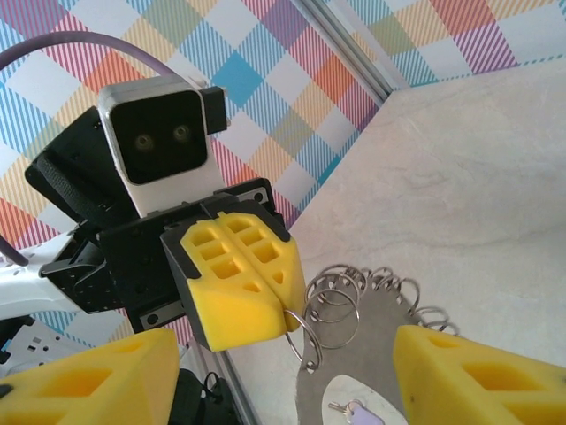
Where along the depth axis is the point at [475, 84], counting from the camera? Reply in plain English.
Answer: Seen from the camera, the point at [475, 84] lies at a depth of 24.7 in.
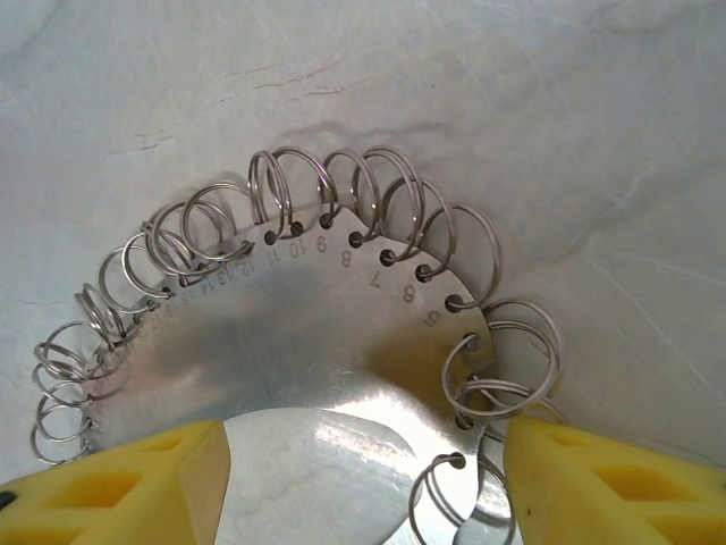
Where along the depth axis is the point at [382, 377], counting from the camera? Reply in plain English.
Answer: Seen from the camera, the point at [382, 377] lies at a depth of 4.4 in.
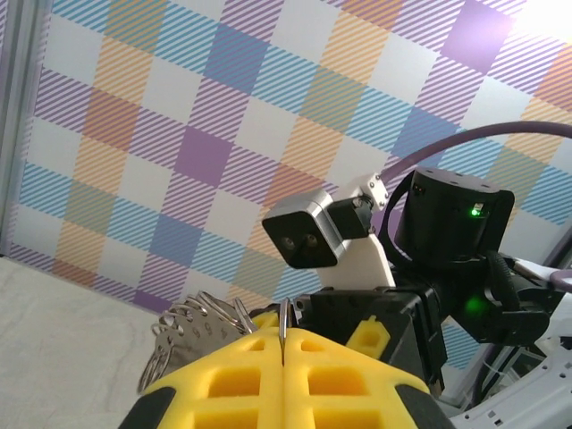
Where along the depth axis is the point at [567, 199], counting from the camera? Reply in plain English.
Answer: Seen from the camera, the point at [567, 199] lies at a depth of 24.7 in.
